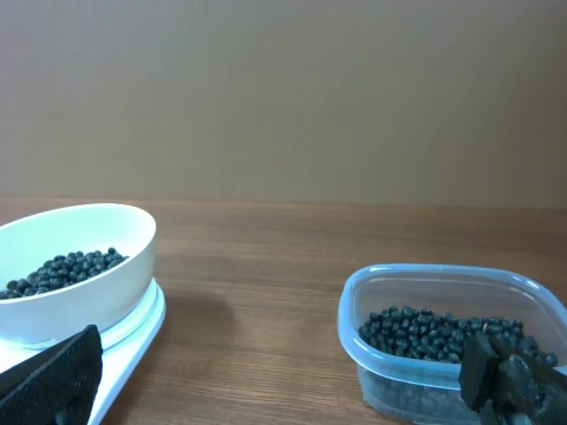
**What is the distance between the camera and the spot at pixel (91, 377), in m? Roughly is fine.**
Approximately 0.09 meters.

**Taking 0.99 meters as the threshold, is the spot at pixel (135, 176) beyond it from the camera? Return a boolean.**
false

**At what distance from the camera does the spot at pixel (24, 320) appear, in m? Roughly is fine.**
I'd estimate 0.27 meters.

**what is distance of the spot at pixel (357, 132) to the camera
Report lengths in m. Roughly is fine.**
Depth: 0.58 meters.

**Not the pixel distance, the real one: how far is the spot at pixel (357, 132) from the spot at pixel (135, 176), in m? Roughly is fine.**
Around 0.39 meters, point to point.

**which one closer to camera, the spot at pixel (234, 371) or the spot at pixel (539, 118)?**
The spot at pixel (234, 371), it seems.

